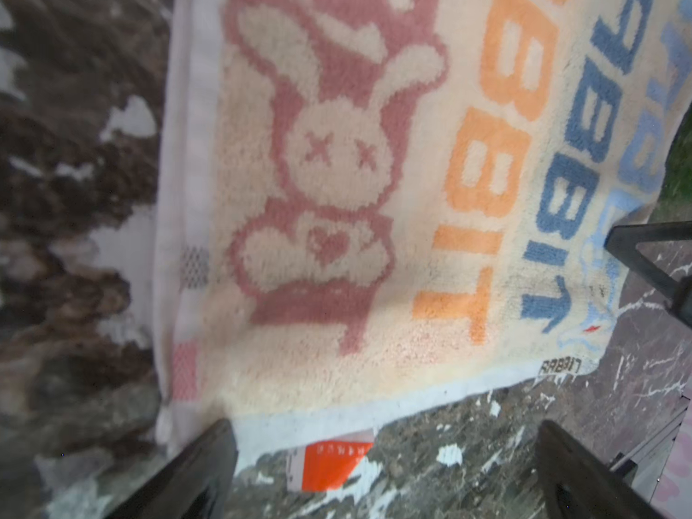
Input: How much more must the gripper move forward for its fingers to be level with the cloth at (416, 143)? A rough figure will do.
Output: 5 centimeters
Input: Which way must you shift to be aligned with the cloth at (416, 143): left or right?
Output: right
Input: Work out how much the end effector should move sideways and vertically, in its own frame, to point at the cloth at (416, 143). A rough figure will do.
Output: right: 1 centimeter, then up: 7 centimeters
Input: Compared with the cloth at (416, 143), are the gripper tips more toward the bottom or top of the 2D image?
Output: bottom
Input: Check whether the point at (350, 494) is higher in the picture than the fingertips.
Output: no
